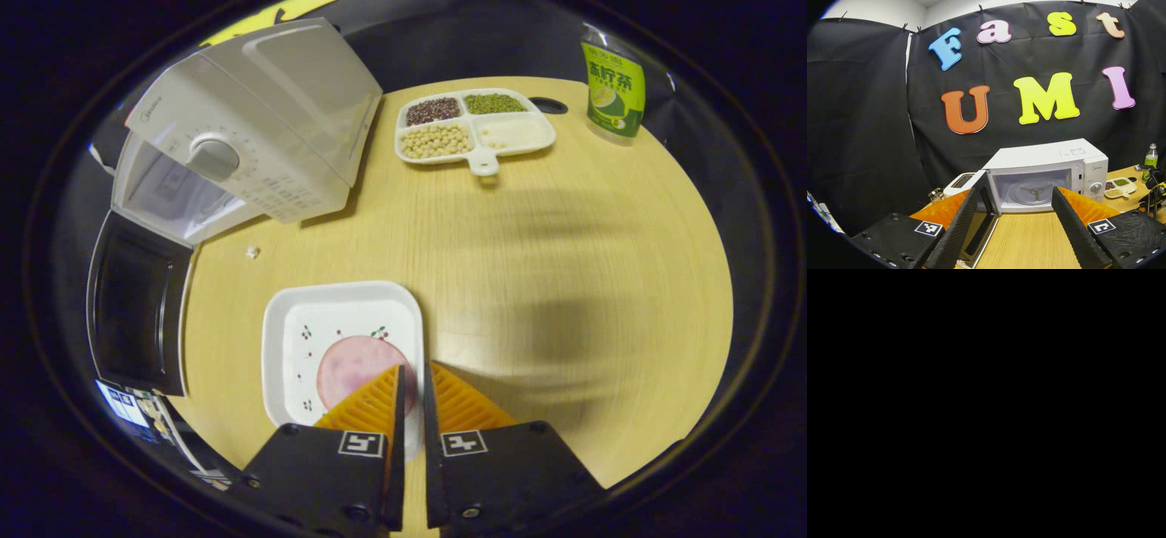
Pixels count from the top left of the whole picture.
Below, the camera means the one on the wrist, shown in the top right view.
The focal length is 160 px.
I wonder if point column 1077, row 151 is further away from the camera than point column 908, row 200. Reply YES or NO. NO
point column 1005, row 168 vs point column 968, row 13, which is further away point column 968, row 13
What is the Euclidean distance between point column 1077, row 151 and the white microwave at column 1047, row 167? around 12.8cm
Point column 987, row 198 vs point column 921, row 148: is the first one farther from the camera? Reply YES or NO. NO
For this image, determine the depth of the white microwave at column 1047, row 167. around 40.6cm
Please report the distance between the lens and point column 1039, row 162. around 42.5cm
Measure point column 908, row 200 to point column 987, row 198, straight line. around 68.3cm
